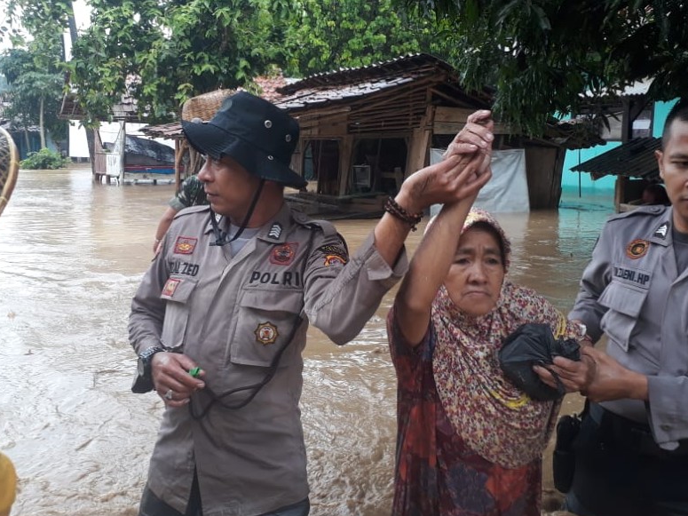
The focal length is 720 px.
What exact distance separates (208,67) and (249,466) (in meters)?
11.9

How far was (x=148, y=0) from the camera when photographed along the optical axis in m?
14.1

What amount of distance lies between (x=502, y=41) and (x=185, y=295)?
301 centimetres

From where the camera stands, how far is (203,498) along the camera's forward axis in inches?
94.6

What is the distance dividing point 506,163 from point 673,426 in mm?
14423

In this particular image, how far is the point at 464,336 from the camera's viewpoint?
2.30m

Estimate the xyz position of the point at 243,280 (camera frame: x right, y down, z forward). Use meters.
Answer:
(-0.33, 0.07, 2.37)

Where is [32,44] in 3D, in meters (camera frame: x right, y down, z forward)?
(-12.96, -8.86, 29.63)

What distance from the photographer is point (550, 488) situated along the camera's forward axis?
3.26 metres

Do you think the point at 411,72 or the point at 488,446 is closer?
the point at 488,446

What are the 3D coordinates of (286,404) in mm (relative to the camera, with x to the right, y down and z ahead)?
(-195, 494, 2422)

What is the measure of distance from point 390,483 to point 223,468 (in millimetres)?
1341

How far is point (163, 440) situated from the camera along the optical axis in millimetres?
2490

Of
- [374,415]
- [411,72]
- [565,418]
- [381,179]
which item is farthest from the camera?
[381,179]

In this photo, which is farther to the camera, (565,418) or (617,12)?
(617,12)

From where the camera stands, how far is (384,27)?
1950cm

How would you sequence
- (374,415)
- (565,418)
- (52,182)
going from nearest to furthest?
(565,418) → (374,415) → (52,182)

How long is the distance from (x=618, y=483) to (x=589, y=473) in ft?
0.40

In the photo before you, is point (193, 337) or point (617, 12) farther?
point (617, 12)

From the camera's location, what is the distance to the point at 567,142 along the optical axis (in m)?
16.2

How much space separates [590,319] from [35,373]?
4.02 metres

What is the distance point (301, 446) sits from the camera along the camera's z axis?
248 cm

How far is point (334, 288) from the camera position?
193cm
